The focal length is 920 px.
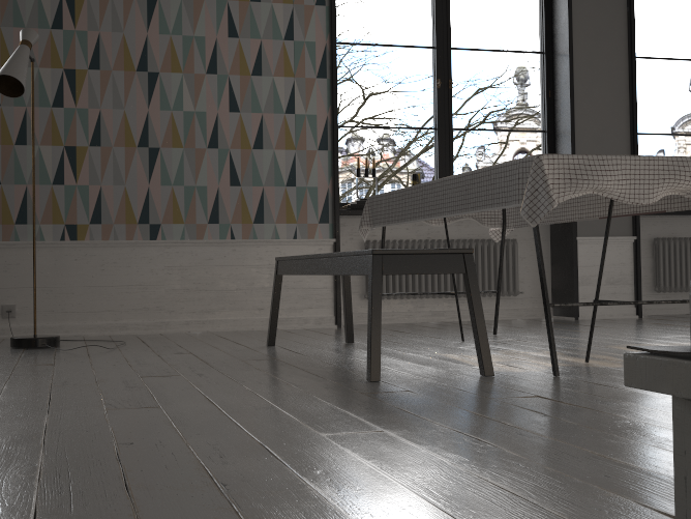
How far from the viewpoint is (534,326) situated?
19.5 feet

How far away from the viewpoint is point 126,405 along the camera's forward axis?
2661mm

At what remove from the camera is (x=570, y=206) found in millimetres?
4587

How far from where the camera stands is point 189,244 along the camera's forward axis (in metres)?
5.87

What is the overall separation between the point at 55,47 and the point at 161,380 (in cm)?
319

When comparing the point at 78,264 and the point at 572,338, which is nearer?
the point at 572,338

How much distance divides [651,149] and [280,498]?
44218mm

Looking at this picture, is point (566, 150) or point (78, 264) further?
point (566, 150)

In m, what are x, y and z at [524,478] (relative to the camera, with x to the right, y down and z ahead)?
(0.33, 0.40, 1.69)

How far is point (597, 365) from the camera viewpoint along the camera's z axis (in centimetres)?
361

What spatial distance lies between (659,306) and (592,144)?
4.70 feet

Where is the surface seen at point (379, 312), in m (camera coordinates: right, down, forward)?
(0.12, 0.18, 3.19)

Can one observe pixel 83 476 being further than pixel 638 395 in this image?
No

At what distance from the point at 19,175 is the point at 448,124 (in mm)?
3002

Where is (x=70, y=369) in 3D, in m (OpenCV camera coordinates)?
(-1.13, 0.45, 3.71)

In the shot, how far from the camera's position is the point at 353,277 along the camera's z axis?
651 centimetres

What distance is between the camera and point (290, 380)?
322cm

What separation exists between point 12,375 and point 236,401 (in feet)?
4.00

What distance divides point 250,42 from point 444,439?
444 cm

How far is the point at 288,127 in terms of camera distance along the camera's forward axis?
20.0 ft

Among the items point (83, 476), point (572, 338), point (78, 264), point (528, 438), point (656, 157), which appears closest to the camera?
point (83, 476)

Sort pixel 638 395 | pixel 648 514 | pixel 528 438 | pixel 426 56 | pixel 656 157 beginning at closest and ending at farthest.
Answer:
pixel 648 514 < pixel 528 438 < pixel 638 395 < pixel 656 157 < pixel 426 56

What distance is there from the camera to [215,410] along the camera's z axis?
2560mm
